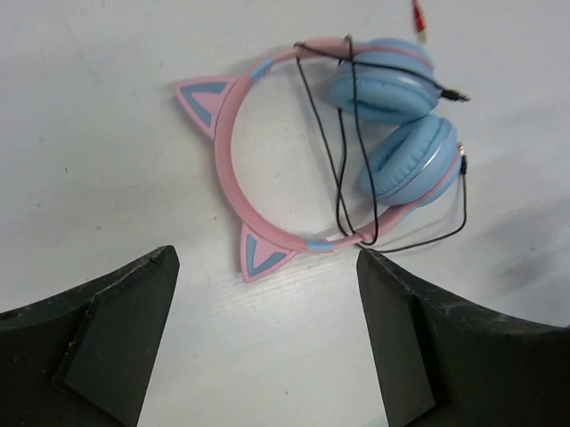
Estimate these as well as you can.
Operator: Is the pink cat-ear headband at (227, 151) right of the gripper or left of it?
Robot: Left.
Operator: Give me the range from the camera to the pink cat-ear headband at (227, 151). Measure in inches.
Robot: 11.6 inches.
